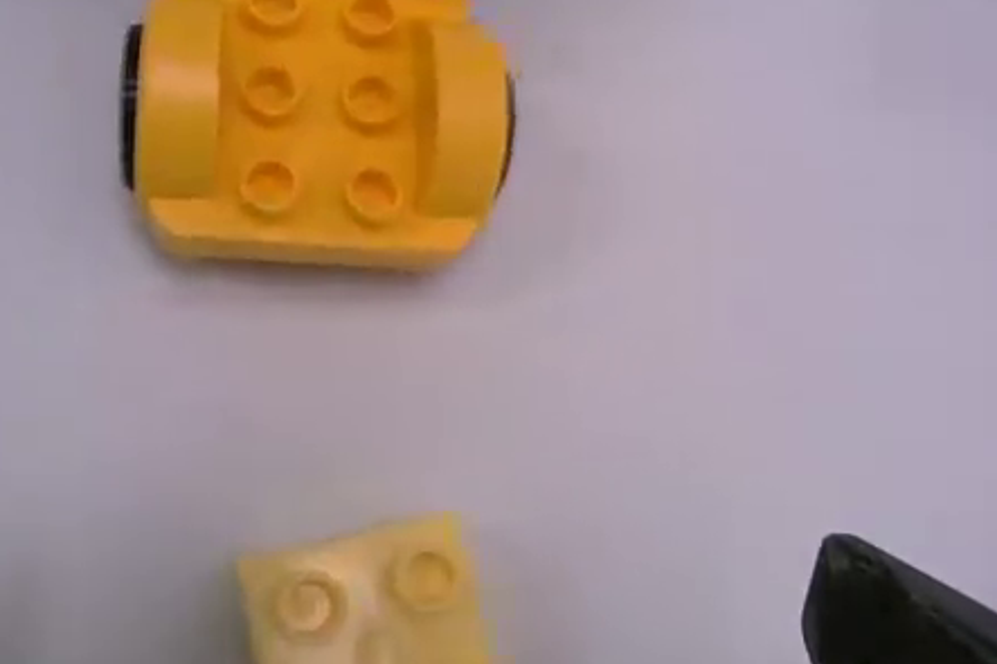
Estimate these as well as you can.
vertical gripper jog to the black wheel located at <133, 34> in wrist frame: up 2 in
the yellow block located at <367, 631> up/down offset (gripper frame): down 1 in
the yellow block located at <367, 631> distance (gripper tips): 1 in
